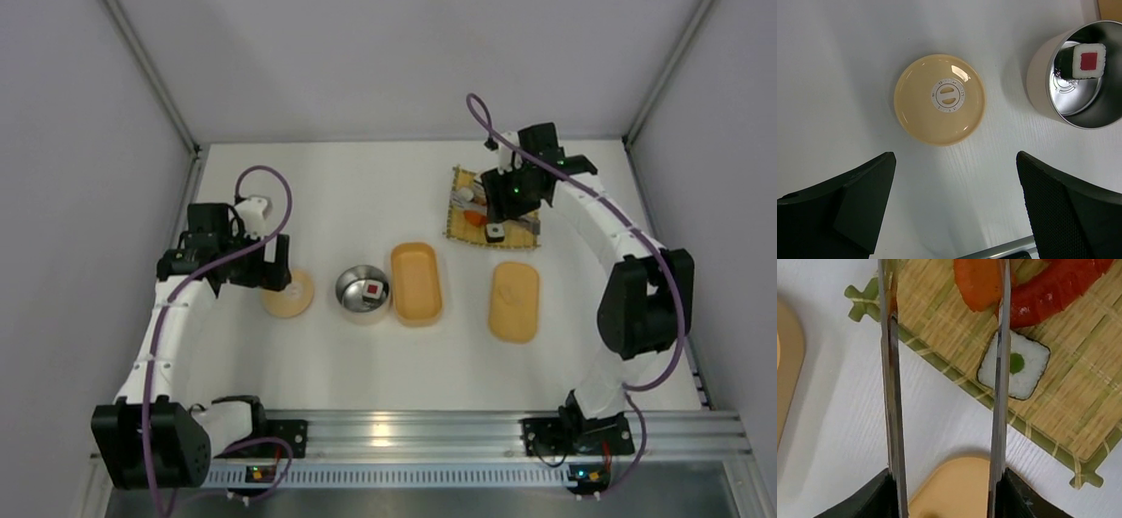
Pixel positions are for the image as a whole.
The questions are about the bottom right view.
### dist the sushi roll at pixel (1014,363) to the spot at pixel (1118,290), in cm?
9.0 cm

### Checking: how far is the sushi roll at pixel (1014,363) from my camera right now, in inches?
9.8 in

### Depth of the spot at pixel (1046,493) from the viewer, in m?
0.291 m

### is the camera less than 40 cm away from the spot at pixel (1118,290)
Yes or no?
yes

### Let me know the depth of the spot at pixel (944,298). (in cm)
26.6 cm

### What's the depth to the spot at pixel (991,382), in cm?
25.0 cm

